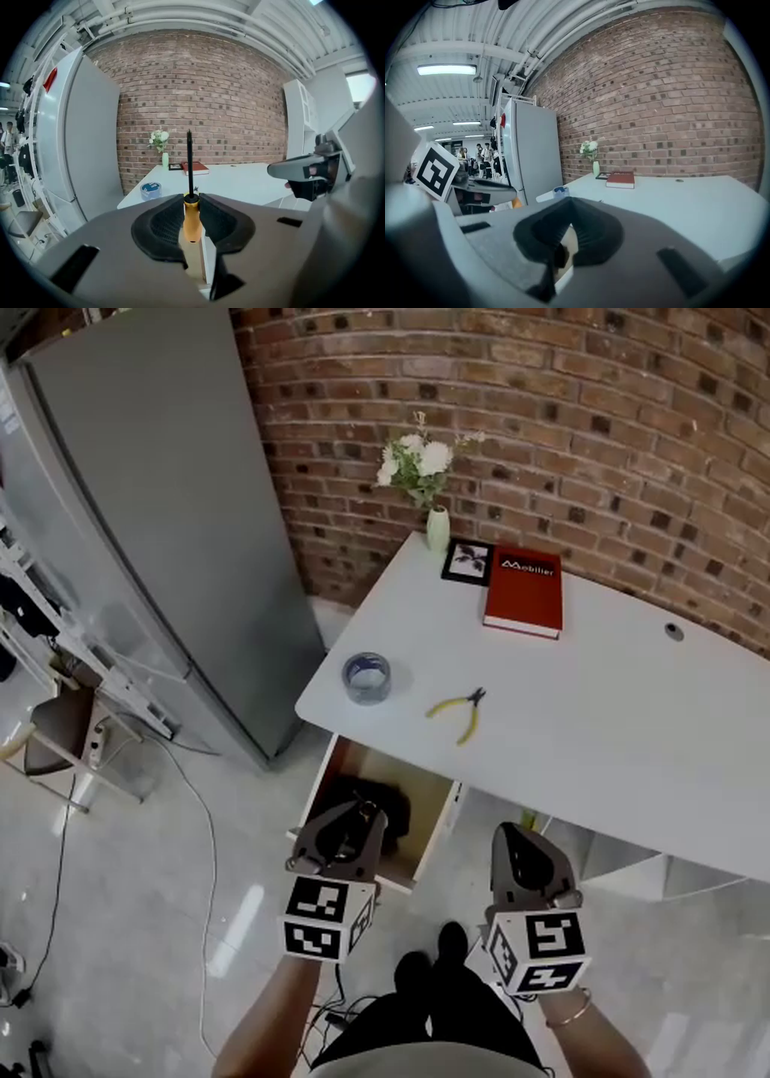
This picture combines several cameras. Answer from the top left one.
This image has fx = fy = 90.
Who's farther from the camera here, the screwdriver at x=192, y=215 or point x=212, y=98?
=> Point x=212, y=98 is further away.
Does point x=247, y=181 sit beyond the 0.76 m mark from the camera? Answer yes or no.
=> no
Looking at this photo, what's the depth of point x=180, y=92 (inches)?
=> Roughly 29.4 in.
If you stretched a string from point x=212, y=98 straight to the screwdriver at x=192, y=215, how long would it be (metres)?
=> Around 0.941 m.
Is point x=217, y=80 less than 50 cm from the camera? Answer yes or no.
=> no
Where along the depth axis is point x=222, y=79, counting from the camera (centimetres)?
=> The camera is 77.5 cm from point x=222, y=79.
